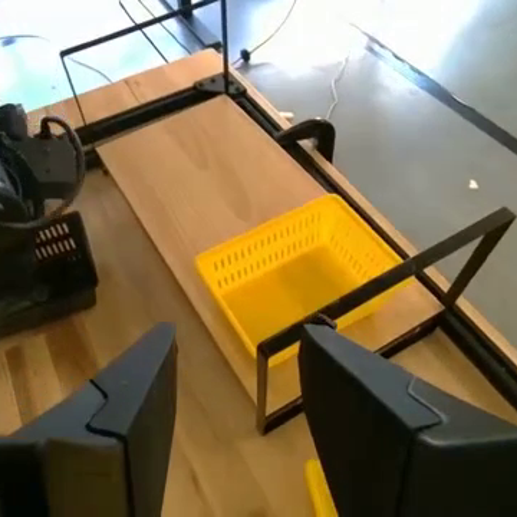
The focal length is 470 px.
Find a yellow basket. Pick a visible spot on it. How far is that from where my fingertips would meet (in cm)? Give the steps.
Where the fingertips would meet: pixel (243, 338), depth ≈ 10.9 cm
Yellow basket: pixel (282, 270), depth ≈ 48.2 cm
Ahead = object depth − fingertip depth = 48.2 − 10.9 = 37.3 cm
Right of the fingertips ≈ 7.6 cm
Down from the fingertips ≈ -0.7 cm
Straight-line distance = √(ahead² + right² + down²) = √(37.3² + 7.6² + (-0.7)²) = 38.1 cm
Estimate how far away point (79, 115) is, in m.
0.720
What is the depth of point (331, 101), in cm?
212.7
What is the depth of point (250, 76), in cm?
231.0
